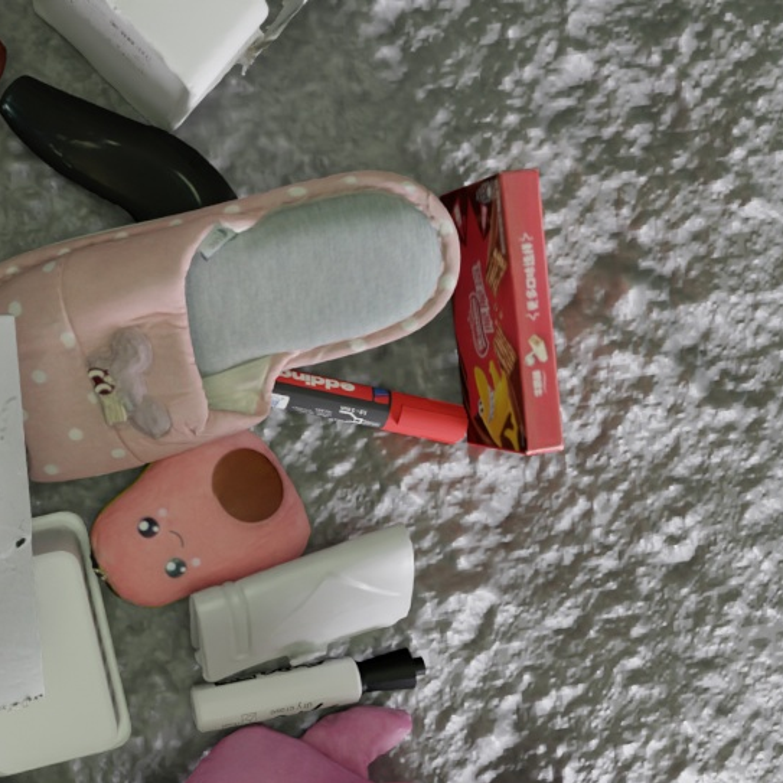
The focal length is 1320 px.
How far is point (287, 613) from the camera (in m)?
0.65
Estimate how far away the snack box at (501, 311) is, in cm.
66.0
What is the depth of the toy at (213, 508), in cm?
67.0
